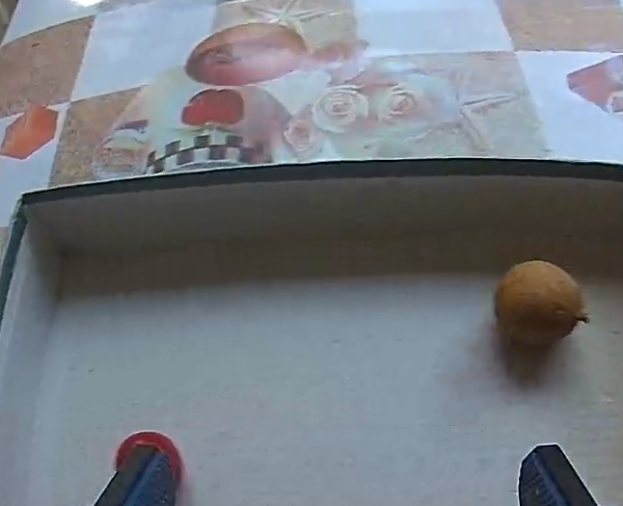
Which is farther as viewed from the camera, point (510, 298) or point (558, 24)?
point (558, 24)

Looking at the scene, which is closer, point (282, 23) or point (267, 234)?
point (267, 234)

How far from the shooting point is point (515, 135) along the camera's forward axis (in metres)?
0.215

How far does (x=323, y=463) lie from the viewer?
0.536ft

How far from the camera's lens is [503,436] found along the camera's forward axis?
16.1cm

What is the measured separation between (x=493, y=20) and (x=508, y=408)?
0.570 ft

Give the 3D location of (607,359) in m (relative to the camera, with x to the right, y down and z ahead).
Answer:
(0.093, 0.033, 0.168)

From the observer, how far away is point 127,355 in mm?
188

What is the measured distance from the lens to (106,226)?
0.197 meters

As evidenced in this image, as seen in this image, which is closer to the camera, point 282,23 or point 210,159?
point 210,159

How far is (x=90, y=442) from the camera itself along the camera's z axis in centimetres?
17.5

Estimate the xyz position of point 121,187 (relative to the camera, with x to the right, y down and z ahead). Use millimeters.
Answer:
(-60, -21, 183)

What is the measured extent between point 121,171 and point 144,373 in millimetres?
87

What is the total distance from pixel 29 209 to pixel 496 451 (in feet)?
0.549

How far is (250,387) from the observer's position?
0.581 feet

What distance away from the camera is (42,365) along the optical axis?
0.190 metres

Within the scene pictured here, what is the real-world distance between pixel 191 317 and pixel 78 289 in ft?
0.153
